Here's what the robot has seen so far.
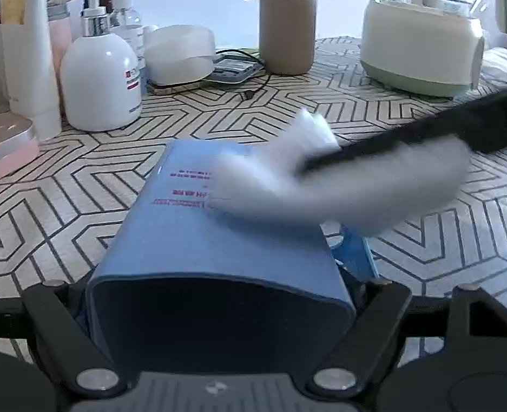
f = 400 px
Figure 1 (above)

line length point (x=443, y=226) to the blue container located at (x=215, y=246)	19 cm
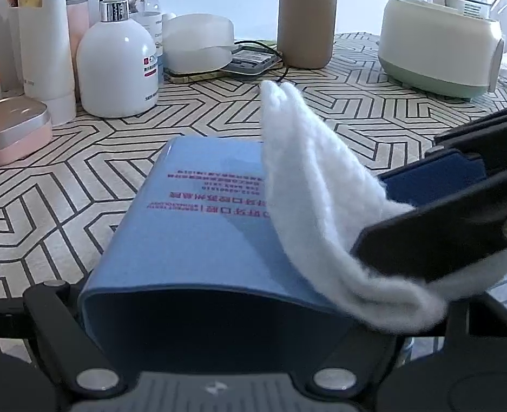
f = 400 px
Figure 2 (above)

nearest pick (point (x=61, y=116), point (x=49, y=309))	point (x=49, y=309)
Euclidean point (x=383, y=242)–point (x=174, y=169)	8 cm
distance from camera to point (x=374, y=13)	77 cm
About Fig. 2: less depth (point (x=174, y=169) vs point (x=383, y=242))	point (x=383, y=242)
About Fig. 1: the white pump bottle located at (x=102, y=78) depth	32 cm
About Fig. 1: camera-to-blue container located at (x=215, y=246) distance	11 cm
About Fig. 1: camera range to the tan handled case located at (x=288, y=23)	47 cm
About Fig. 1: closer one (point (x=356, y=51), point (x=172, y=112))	point (x=172, y=112)
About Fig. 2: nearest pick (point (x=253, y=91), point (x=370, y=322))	point (x=370, y=322)
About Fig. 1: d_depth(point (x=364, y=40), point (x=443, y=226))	23 cm
